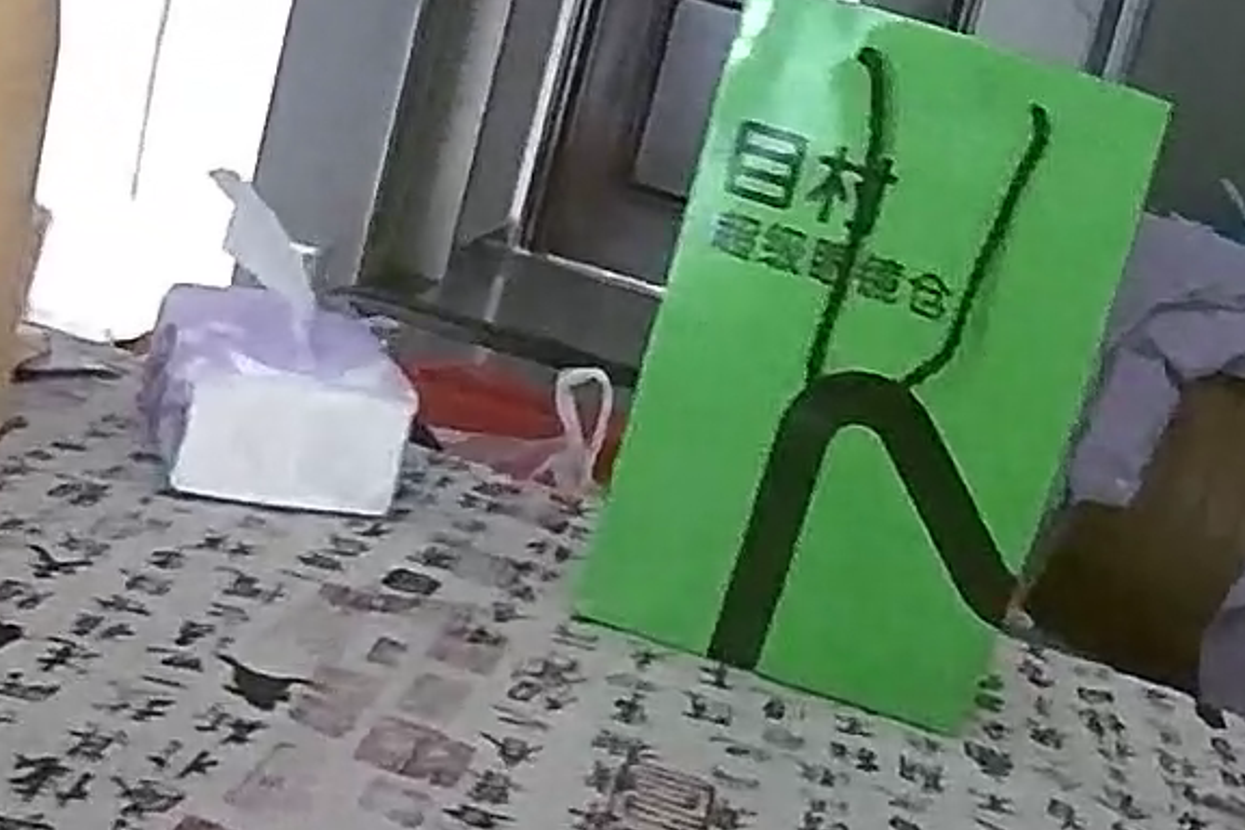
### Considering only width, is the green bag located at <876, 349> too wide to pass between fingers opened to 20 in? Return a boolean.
False

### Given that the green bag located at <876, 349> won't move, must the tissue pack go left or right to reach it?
Right.

